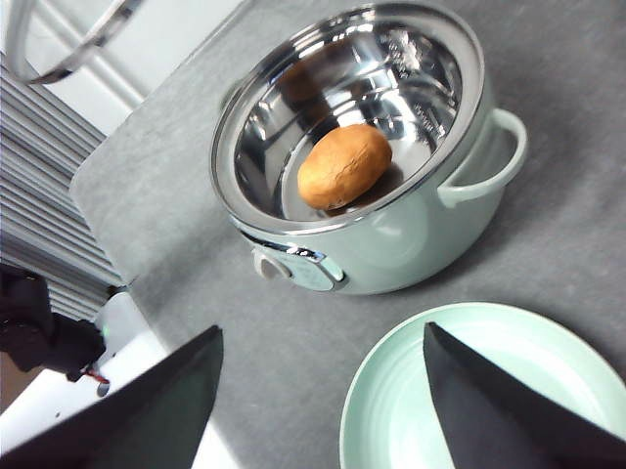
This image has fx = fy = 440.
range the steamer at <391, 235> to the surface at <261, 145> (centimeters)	19.5
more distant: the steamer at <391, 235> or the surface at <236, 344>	surface at <236, 344>
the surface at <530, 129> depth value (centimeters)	42.9
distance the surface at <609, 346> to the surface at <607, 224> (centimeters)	9.9
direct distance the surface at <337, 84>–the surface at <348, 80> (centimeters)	1.2
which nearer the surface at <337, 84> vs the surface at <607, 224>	surface at <607, 224>
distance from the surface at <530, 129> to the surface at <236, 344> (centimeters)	36.2
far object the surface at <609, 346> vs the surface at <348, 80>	surface at <348, 80>
